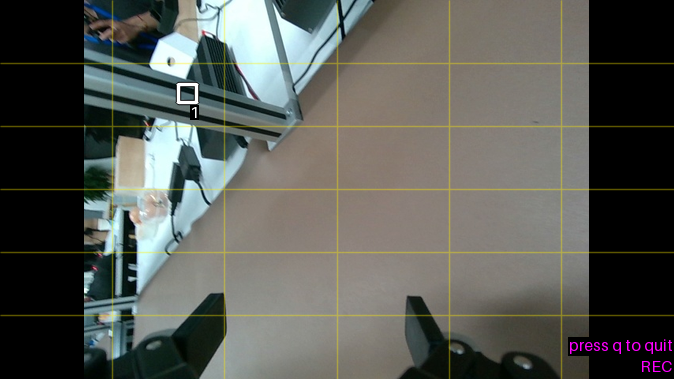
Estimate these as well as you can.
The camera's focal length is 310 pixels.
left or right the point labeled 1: left
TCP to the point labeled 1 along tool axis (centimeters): 21
